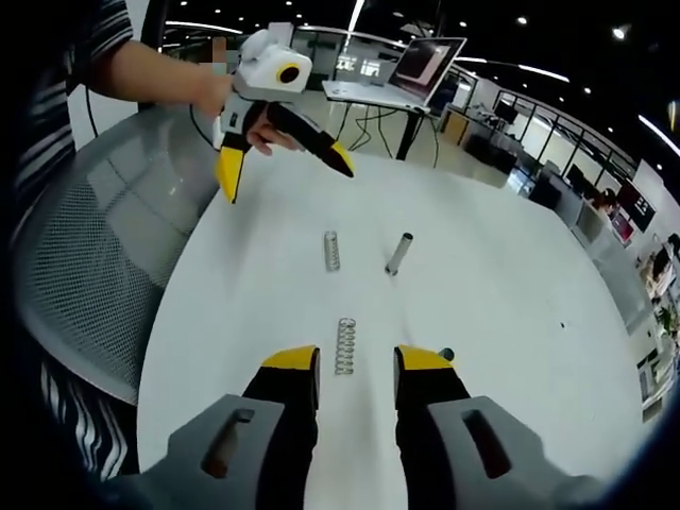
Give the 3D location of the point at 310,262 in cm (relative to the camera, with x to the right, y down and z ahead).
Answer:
(-4.2, 1.3, 25.3)

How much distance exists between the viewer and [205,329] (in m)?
0.170

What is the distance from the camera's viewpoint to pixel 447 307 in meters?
0.242

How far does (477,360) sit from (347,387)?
0.475 feet

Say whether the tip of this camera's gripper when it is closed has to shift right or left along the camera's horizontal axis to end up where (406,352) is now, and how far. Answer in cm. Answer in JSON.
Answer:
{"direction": "right", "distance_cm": 2.4}

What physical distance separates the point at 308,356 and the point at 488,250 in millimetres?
365

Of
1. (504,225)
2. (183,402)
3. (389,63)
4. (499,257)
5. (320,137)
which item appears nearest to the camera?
(183,402)

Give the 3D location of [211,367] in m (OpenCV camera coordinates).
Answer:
(-0.116, 0.098, 0.148)

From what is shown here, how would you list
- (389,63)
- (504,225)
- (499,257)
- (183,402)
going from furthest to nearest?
(389,63), (504,225), (499,257), (183,402)

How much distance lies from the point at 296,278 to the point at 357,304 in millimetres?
69

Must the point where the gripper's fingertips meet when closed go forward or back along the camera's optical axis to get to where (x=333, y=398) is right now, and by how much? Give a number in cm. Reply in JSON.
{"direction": "forward", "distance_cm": 2.9}

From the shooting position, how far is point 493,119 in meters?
3.669

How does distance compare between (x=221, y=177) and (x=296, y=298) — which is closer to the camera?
(x=221, y=177)

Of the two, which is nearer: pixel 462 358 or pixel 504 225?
pixel 462 358

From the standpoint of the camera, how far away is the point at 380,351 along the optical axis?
0.193 metres

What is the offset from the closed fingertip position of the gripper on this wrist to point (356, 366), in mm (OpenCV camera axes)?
(3, 38, 54)

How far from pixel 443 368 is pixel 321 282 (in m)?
0.173

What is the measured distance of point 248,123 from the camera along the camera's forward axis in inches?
8.13

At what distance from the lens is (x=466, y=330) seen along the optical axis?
221 mm

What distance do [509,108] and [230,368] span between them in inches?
210.13

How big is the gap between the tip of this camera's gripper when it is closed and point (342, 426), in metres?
0.077

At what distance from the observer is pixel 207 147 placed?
0.323m

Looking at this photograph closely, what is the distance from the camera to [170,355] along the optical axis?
0.141 meters

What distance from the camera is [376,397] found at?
16.0 centimetres

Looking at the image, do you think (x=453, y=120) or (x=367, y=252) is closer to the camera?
(x=367, y=252)

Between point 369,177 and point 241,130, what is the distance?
297mm

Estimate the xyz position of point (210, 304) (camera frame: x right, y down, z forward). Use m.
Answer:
(-0.136, 0.052, 0.189)
